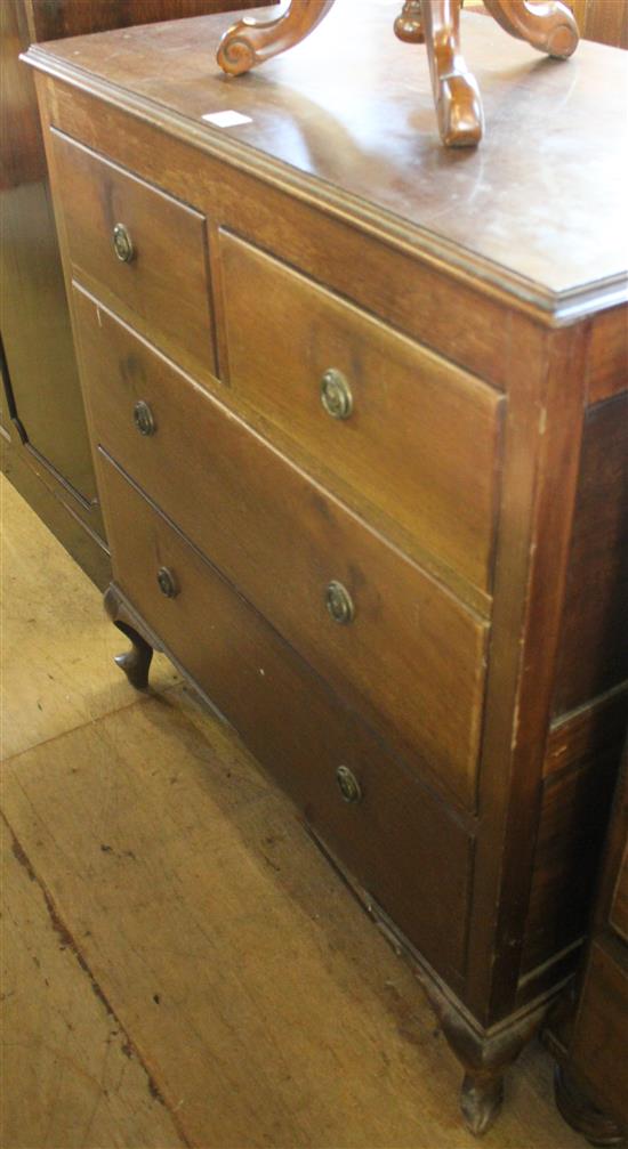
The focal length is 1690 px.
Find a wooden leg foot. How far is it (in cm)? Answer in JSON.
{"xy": [481, 1053], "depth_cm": 182.0}
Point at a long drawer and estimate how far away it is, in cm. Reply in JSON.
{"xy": [298, 729], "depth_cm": 195.9}
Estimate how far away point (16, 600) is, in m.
2.789
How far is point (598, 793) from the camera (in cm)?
172.7
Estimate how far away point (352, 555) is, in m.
1.690
